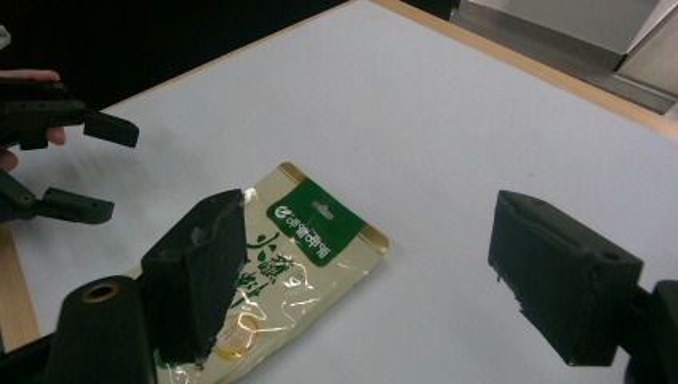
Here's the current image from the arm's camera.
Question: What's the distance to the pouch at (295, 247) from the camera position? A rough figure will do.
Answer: The pouch at (295, 247) sits about 26 centimeters away.

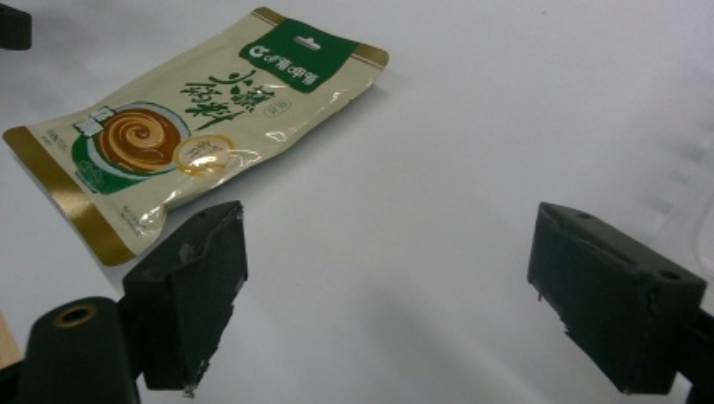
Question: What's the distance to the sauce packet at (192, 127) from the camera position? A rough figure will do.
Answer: The sauce packet at (192, 127) sits about 19 centimeters away.

